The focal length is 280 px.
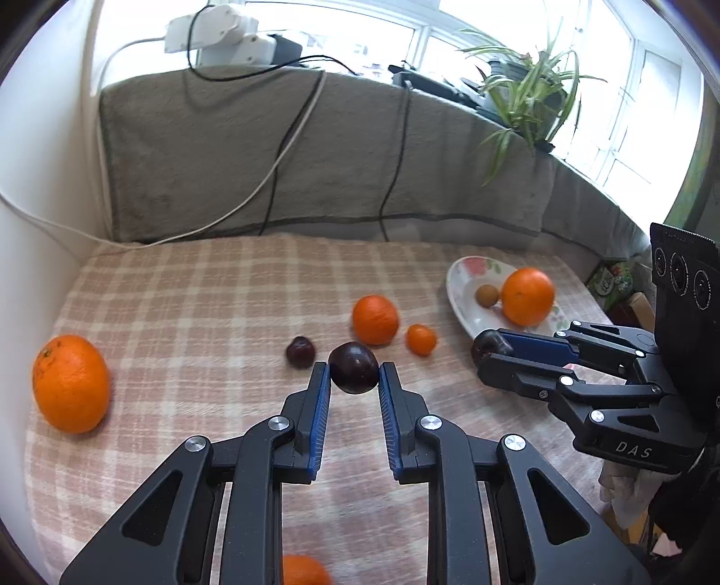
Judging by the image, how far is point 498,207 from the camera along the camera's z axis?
0.37 m

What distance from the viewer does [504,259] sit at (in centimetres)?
40.5

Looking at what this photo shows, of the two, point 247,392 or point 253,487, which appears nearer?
point 253,487

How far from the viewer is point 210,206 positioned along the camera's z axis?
0.927ft

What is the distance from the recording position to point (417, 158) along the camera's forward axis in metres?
0.30

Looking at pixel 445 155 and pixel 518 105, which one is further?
pixel 445 155

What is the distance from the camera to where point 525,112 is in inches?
7.38

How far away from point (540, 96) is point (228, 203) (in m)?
0.37

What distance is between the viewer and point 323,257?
30.3cm

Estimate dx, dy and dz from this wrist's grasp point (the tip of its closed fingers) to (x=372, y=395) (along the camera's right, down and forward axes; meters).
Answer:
(0.014, 0.037, 0.068)

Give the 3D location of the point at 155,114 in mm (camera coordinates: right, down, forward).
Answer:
(-204, -189, 179)

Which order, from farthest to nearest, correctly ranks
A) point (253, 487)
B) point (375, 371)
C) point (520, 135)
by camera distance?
point (520, 135) → point (375, 371) → point (253, 487)

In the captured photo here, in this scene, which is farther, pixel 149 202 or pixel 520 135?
pixel 520 135

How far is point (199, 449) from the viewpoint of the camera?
0.06 metres

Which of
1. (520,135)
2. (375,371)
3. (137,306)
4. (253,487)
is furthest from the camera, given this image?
(520,135)

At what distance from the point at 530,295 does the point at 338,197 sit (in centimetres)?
24.6

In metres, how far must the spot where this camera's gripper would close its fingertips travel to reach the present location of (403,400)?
0.04

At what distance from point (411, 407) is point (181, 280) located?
0.24 meters

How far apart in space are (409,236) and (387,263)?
0.09m

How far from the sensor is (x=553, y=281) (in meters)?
0.41

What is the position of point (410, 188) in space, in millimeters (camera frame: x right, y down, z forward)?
(72, -143, 333)

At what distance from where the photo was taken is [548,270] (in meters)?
0.43

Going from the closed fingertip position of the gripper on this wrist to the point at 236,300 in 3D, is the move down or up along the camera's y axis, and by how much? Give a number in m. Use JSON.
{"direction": "up", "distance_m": 0.034}

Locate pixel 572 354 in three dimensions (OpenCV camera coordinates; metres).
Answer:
(0.132, 0.034, 0.127)

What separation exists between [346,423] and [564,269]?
53.2cm

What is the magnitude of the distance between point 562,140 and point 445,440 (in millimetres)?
1758

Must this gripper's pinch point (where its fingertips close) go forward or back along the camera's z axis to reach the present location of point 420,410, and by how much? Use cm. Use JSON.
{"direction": "back", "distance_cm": 4.3}
